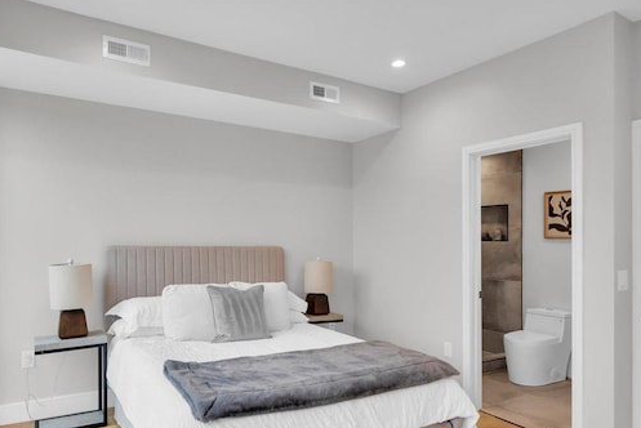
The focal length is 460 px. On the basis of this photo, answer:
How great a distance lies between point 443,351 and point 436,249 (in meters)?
0.86

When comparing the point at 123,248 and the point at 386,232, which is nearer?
the point at 123,248

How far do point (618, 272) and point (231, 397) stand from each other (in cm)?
244

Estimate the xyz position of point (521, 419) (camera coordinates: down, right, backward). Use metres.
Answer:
(1.57, 1.53, -3.49)

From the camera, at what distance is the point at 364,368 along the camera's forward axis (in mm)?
2450

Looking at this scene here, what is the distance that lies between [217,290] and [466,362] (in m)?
2.05

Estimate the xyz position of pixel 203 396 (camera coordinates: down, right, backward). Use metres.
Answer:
(0.80, -0.51, -1.93)

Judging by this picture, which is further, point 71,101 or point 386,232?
point 386,232

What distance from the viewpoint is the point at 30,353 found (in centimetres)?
322

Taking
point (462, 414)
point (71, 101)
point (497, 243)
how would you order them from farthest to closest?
1. point (497, 243)
2. point (71, 101)
3. point (462, 414)

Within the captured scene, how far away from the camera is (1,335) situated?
3152mm

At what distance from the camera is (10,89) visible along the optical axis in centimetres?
328

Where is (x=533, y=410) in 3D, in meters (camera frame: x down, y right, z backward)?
(1.58, 1.70, -3.68)

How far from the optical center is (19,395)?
126 inches

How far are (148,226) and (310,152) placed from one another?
1793 mm

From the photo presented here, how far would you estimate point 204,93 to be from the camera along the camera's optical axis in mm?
3394

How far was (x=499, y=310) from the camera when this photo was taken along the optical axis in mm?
5236

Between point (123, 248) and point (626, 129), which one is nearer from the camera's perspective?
point (626, 129)

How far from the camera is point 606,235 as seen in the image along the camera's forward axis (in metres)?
2.89

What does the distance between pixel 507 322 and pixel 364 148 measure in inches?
98.9

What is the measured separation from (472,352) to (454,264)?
71cm

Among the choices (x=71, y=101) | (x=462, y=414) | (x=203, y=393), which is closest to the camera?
(x=203, y=393)

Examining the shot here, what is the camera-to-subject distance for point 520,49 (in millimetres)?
3435
